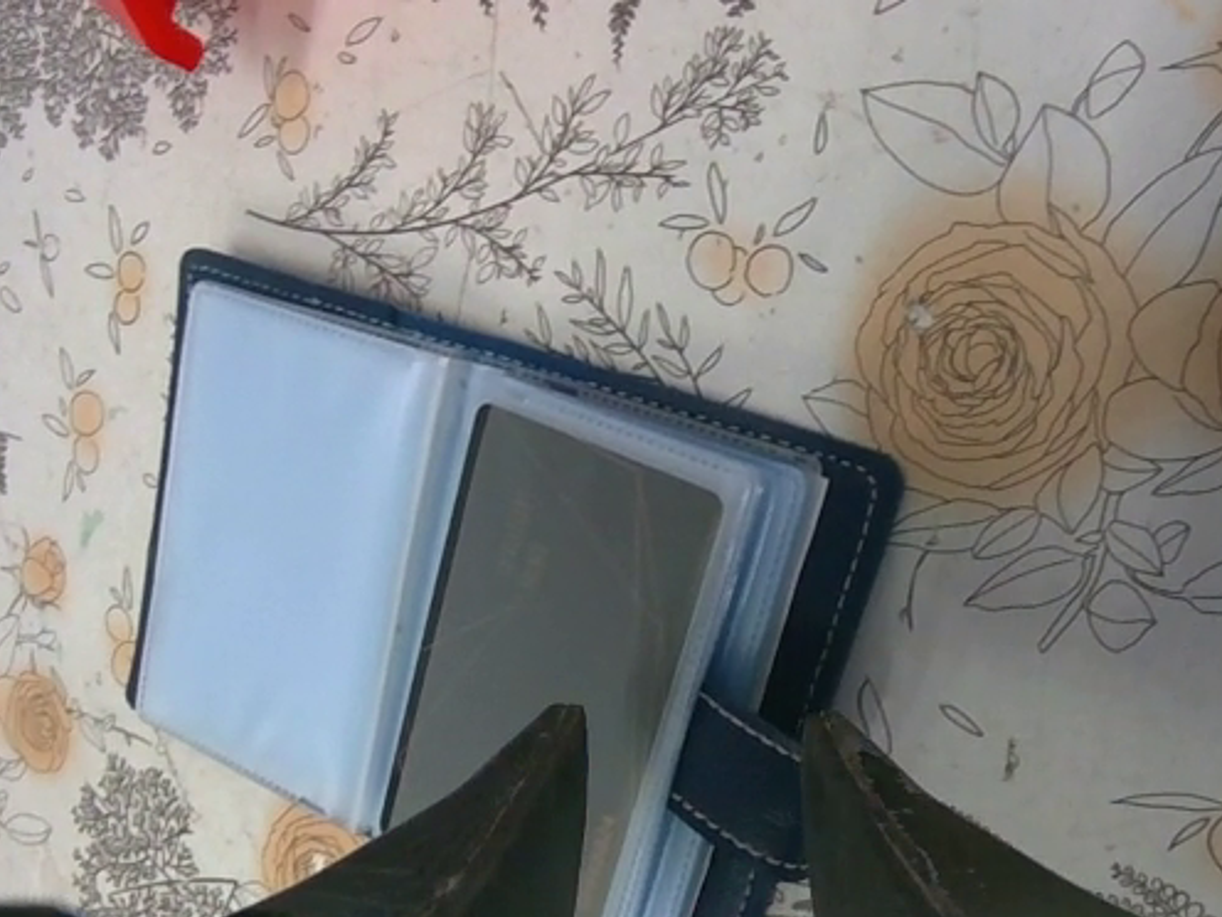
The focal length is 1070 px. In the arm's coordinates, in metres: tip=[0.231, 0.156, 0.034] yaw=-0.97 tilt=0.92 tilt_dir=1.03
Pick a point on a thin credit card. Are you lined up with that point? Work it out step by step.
Thin credit card: pixel (582, 541)
Where the gripper would land if lowered vertically: (734, 719)
Gap right in the picture ≈ -0.029 m
Gap up in the picture ≈ 0.027 m
Picture right, in the arm's axes = (cos(yaw), sin(yaw)) = (cos(-0.97), sin(-0.97)) = (0.565, -0.825)
Picture up, in the arm's axes = (-sin(yaw), cos(yaw)) = (0.825, 0.565)
Move = gap right · picture right + gap up · picture up = -0.029 · (0.565, -0.825) + 0.027 · (0.825, 0.565) = (0.006, 0.039) m
New position = tip + move = (0.231, 0.156) + (0.006, 0.039) = (0.237, 0.195) m
Distance to move = √(0.006² + 0.039²) = 0.039 m
Lined up (within 0.02 m)? 0.039 ≥ 0.02, so no
